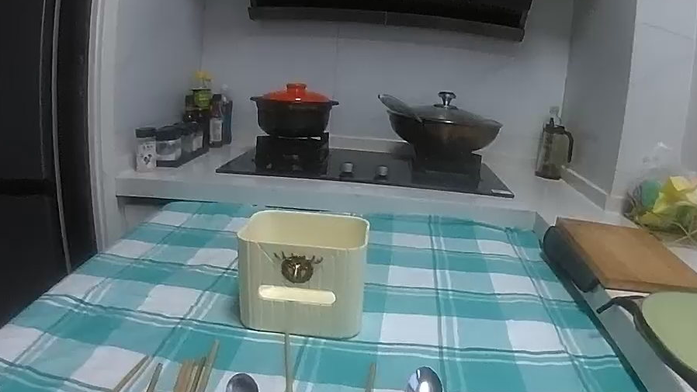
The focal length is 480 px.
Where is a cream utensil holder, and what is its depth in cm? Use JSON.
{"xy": [301, 261], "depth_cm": 55.5}
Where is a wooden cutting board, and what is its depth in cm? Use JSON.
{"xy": [629, 258], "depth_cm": 73.7}
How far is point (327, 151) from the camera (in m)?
1.387
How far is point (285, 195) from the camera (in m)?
1.048
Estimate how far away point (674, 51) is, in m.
0.966
